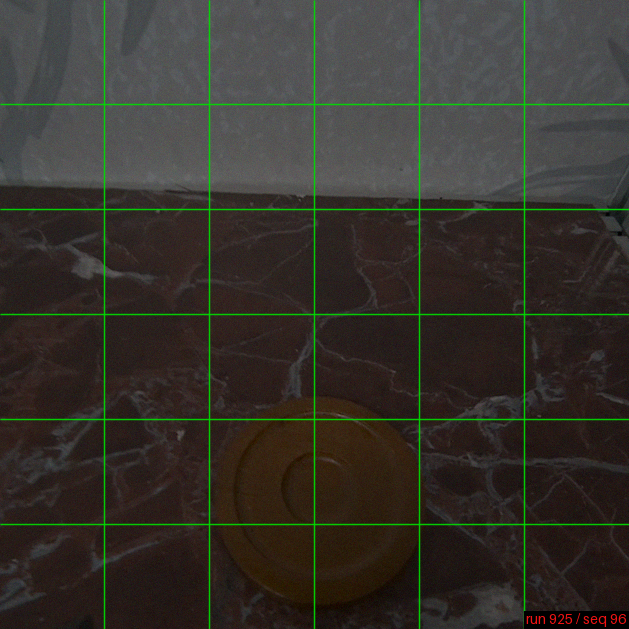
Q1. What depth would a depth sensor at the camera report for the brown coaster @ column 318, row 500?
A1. approximately 244 mm

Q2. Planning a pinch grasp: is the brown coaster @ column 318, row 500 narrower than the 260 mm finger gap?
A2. yep

